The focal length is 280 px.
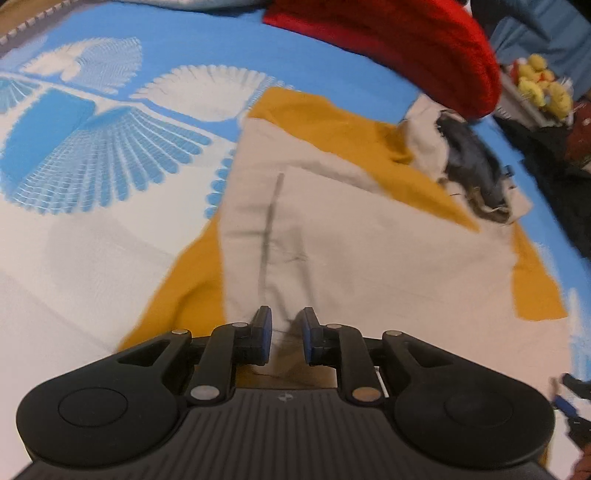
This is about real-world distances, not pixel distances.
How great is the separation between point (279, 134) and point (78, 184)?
0.187m

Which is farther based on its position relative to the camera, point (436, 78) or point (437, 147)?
point (436, 78)

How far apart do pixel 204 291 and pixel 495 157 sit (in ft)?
1.458

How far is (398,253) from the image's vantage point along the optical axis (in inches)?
8.24

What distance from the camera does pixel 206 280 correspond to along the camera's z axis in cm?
16.2

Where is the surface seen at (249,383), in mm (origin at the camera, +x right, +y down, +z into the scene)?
(-24, 82, 149)

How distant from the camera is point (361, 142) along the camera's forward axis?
260 millimetres

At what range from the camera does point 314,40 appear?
17.56 inches

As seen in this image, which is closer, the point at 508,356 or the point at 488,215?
the point at 508,356

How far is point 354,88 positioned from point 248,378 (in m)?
0.440

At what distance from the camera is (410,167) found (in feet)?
0.850

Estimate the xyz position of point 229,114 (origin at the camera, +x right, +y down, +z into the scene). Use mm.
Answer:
(-67, -148, 275)

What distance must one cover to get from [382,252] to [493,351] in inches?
7.64

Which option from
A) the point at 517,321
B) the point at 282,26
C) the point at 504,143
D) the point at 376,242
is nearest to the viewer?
the point at 376,242

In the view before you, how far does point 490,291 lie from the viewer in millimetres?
247

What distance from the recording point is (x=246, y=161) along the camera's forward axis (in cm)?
20.6

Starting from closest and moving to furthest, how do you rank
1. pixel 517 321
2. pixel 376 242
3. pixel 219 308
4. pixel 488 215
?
pixel 219 308
pixel 376 242
pixel 517 321
pixel 488 215

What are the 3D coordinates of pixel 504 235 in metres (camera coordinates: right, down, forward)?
(0.308, -0.017, 0.302)

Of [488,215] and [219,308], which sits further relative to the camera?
[488,215]

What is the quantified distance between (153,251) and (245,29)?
0.469 meters

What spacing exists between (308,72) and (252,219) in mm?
322

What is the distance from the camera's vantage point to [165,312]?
5.73 inches

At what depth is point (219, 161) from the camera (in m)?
0.243
